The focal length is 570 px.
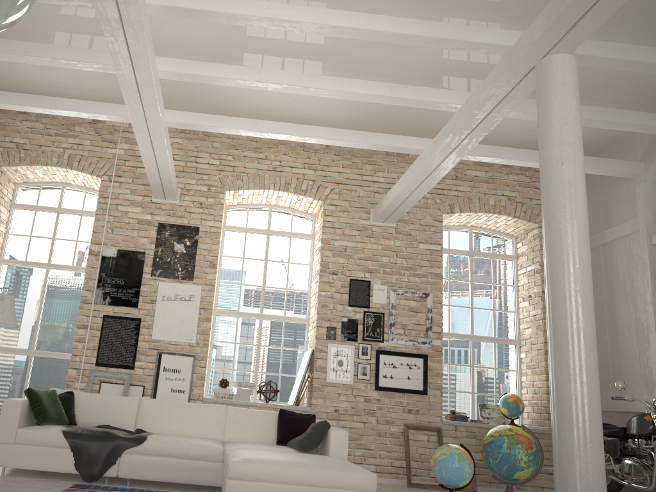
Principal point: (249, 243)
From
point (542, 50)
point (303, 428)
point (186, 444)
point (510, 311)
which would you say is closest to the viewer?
point (542, 50)

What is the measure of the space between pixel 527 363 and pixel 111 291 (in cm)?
605

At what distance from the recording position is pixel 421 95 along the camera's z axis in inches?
240

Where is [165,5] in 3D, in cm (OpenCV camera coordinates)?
(-73, -207, 498)

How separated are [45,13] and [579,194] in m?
5.64

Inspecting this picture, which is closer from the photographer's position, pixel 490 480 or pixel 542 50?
pixel 542 50

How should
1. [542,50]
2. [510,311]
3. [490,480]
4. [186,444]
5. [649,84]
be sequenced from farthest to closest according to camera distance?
1. [510,311]
2. [490,480]
3. [649,84]
4. [186,444]
5. [542,50]

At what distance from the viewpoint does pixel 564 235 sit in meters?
3.25

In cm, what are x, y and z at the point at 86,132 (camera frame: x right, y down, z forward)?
(-237, -161, 834)

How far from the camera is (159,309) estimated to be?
7709 mm

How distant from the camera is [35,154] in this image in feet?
26.9

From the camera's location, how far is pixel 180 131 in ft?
27.7

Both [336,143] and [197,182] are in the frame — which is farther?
[197,182]

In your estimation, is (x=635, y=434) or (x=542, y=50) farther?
(x=635, y=434)

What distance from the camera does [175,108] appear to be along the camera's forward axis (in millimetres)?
8172

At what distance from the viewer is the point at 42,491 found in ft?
15.2

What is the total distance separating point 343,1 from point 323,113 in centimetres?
229

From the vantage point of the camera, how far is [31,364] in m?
8.11

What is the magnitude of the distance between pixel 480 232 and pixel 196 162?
15.1 ft

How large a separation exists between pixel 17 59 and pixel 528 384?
25.9ft

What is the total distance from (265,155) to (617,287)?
5.10 metres

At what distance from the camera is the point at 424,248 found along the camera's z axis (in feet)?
26.9

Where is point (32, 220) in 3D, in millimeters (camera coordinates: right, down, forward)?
(-3290, -339, 8663)
